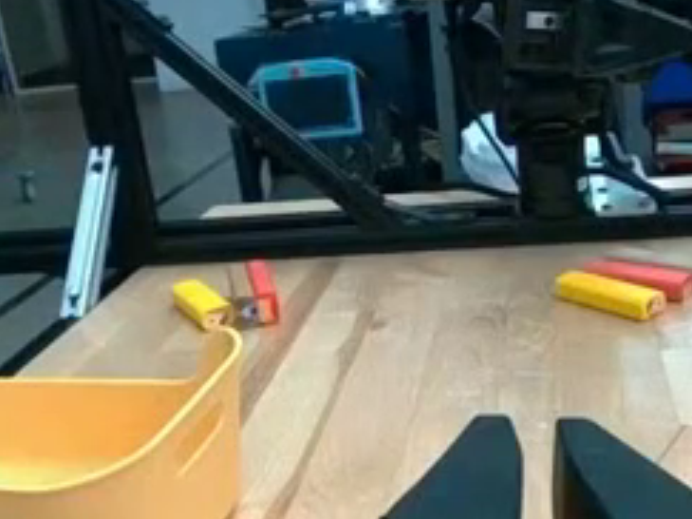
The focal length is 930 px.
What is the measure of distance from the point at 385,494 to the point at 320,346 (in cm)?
18.8

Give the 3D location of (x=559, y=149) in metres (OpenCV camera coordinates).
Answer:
(0.173, -0.088, 0.730)

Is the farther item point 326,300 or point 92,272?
point 92,272

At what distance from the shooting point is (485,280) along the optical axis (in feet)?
2.239

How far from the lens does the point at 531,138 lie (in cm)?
72.3

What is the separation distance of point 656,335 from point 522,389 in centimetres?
10.7

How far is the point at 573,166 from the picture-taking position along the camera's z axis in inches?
28.83

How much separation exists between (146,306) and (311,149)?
18.2cm

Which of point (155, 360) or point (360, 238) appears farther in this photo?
point (360, 238)

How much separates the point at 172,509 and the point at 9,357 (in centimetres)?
35.3

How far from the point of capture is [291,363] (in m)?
0.587

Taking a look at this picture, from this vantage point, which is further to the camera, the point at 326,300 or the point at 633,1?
the point at 326,300

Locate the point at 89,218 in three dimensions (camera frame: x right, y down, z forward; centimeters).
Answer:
(-20.3, -3.2, 76.3)

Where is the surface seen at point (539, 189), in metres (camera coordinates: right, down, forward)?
(0.159, -0.057, 0.742)

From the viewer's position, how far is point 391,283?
2.304 feet

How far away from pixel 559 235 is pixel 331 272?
0.616 feet

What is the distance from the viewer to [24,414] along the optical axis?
1.606ft

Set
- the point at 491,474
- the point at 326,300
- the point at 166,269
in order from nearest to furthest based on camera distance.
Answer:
the point at 491,474 → the point at 326,300 → the point at 166,269

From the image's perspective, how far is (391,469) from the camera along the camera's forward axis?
451mm

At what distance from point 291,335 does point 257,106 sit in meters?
0.217

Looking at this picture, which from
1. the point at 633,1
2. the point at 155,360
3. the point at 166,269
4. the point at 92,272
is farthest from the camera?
the point at 166,269

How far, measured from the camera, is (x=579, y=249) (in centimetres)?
72.5

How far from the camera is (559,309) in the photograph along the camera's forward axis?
61.6 centimetres
